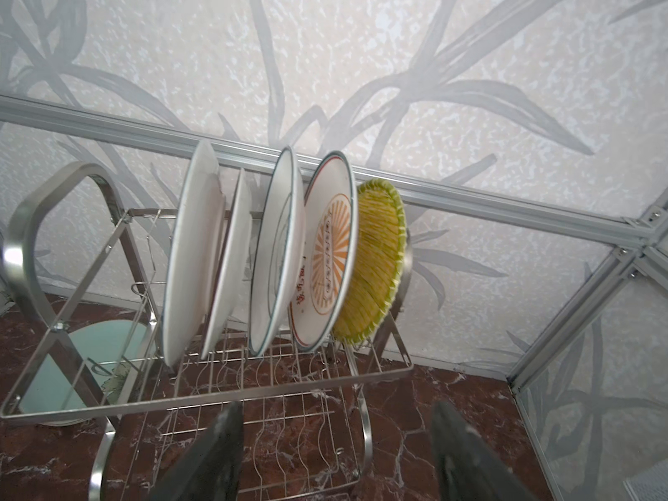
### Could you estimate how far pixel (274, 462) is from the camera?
463 mm

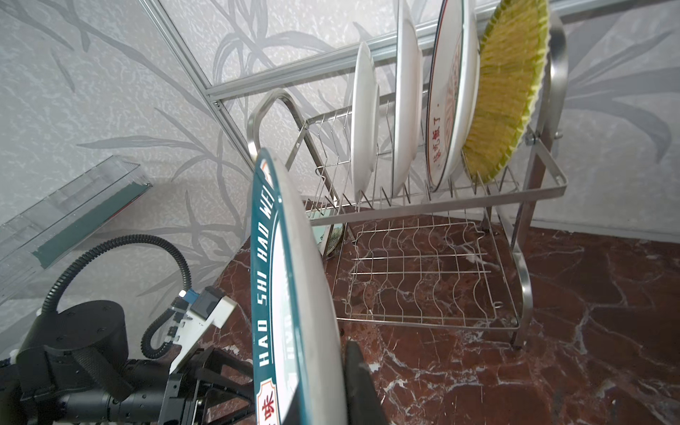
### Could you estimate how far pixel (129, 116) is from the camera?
595 mm

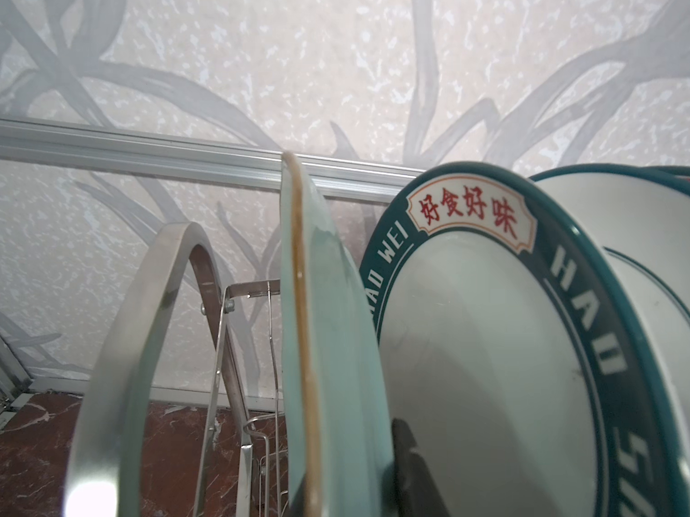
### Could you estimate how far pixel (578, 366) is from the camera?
85 mm

